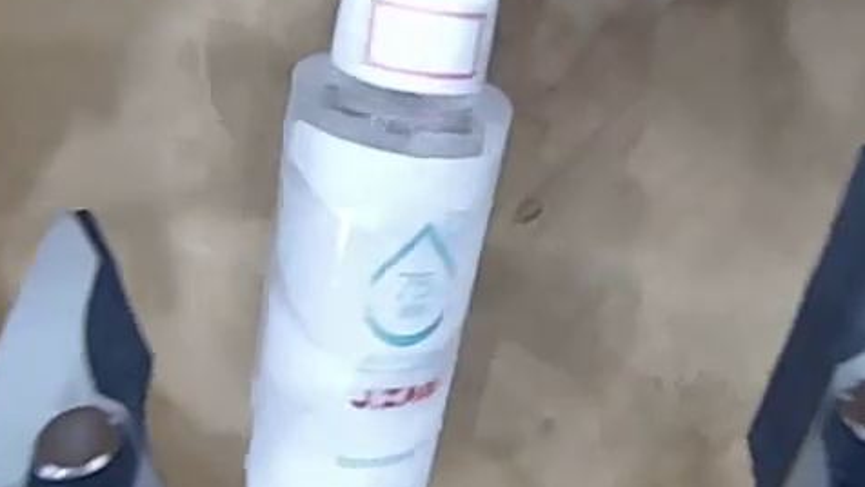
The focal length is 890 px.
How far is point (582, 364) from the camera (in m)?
0.194
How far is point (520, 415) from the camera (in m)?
0.200
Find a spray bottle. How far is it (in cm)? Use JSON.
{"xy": [386, 208], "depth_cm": 13.4}
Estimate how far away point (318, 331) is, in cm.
14.3
